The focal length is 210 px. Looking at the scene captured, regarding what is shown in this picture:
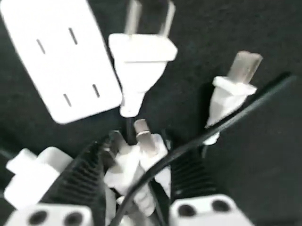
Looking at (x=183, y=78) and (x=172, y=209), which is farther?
(x=183, y=78)

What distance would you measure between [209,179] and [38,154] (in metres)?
0.089

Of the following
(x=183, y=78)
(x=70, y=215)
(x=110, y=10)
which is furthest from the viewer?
(x=183, y=78)

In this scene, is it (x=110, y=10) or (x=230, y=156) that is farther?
(x=230, y=156)

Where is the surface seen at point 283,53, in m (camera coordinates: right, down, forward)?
(0.073, -0.030, 0.116)

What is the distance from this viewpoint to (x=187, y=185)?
0.287 feet

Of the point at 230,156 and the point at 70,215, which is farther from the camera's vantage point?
the point at 230,156

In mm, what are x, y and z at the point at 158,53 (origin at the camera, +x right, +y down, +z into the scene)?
(5, -24, 92)

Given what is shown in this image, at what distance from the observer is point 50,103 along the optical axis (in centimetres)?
9.0

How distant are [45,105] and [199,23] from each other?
85 millimetres

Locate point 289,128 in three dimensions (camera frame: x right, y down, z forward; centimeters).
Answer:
(9.3, 1.2, 14.2)

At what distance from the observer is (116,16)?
9.7cm

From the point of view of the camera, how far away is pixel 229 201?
7.7 cm

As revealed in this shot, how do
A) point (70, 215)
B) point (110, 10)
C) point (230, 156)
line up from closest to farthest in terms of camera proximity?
point (70, 215)
point (110, 10)
point (230, 156)

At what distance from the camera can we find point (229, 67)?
0.117 m

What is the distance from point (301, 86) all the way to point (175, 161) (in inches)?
3.54

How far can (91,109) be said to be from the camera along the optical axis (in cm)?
9.5

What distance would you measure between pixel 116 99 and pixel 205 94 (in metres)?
0.053

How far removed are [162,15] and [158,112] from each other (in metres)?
0.050

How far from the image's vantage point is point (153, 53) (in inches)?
3.60

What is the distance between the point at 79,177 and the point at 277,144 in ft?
0.423

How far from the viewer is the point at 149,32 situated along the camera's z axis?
0.102 metres

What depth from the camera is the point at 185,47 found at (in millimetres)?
109
